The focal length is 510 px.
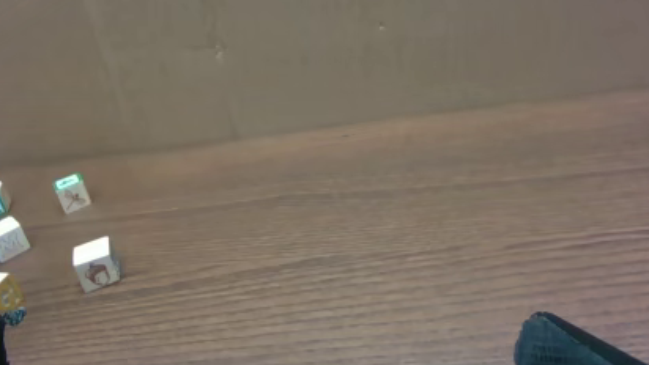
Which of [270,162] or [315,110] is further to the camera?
[315,110]

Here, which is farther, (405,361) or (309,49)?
(309,49)

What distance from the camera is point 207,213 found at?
0.495 meters

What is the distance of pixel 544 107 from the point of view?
58.5 centimetres

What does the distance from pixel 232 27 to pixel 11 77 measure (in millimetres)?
310

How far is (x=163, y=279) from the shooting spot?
41.5 centimetres

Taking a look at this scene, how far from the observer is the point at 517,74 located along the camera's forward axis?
0.591 meters

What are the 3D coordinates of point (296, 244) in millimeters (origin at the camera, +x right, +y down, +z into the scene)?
(-24, 51, 430)

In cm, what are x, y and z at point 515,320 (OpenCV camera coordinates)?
(11.6, 8.4, 33.0)

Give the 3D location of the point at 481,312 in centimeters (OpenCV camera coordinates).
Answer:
(9.8, 8.2, 34.0)

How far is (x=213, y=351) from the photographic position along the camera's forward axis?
0.340 metres

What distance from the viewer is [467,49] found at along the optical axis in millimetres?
578

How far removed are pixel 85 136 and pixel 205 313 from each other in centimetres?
40.5

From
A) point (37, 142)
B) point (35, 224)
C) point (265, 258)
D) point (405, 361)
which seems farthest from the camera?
point (37, 142)

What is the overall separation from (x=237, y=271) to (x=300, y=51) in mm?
287

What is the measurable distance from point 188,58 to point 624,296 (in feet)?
1.596

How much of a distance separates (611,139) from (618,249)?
0.171 m

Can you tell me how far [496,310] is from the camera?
13.32 inches

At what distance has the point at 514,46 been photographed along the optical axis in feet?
1.884

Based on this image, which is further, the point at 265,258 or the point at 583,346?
the point at 265,258

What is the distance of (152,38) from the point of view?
0.586 metres

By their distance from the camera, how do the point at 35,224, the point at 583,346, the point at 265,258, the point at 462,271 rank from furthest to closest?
the point at 35,224 → the point at 265,258 → the point at 462,271 → the point at 583,346

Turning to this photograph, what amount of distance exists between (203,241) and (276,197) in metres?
0.086
